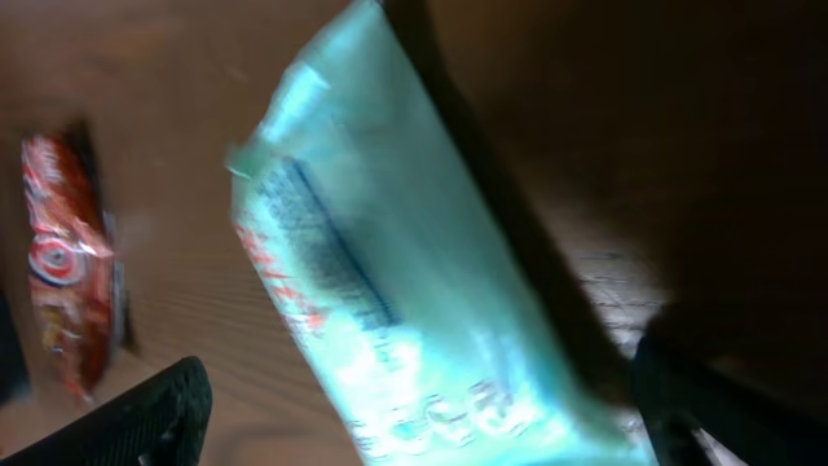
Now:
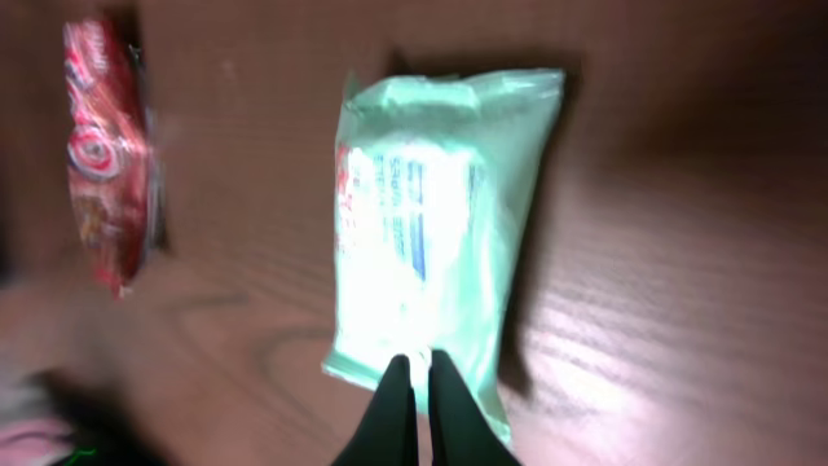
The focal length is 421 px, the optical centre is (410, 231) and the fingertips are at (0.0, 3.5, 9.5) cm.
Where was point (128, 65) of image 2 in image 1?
[83, 175]
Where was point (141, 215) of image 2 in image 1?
[105, 318]
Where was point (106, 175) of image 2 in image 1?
[68, 282]
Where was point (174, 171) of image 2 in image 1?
[133, 269]
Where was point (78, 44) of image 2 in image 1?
[32, 160]
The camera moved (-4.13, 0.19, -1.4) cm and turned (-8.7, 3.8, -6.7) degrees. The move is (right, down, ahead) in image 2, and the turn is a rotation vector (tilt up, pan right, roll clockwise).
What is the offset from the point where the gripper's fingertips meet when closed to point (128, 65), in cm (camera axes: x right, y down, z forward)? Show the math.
In image 1: (83, 175)
Lens distortion: small
With the camera's turn undone = (83, 175) rotated by (8.7, -3.8, 6.7) degrees = (34, 59)
Disparity in x = 34 - 128 = -94 px
Pixels from centre = 34 - 410 = -376 px
Depth = (focal length * move right - pixels from centre * move ahead) / disparity = (421 * (-4.13) - (-376) * (-1.4)) / (-94) = (-1738.73 - 526.4) / (-94) = -2265.13 / (-94) = 24.1 cm
Right of the camera ≈ -16.3 cm
Down from the camera ≈ -9.6 cm
From the fingertips = (right, down, depth) - fingertips = (-16.3, -9.6, 24.1) - (0.0, 3.5, 9.5) = (-16.3, -13.1, 14.6) cm
Would the fingertips close on that exact spot? no
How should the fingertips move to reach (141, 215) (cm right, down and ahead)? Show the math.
In image 1: (105, 318)
Lens distortion: small
With the camera's turn undone = (105, 318) rotated by (8.7, -3.8, 6.7) degrees = (60, 217)
Disparity in x = 60 - 141 = -81 px
Pixels from centre = 60 - 410 = -350 px
Depth = (focal length * move right - pixels from centre * move ahead) / disparity = (421 * (-4.13) - (-350) * (-1.4)) / (-81) = (-1738.73 - 490) / (-81) = -2228.73 / (-81) = 27.5 cm
Right of the camera = (x - centre x) * depth / focal length = (141 - 410) * 27.5 / 421 = -17.6 cm
Down from the camera = (y - centre y) * depth / focal length = (215 - 231) * 27.5 / 421 = -1.0 cm
From the fingertips = (right, down, depth) - fingertips = (-17.6, -1.0, 27.5) - (0.0, 3.5, 9.5) = (-17.6, -4.5, 18.0) cm
Would the fingertips close on that exact spot? no
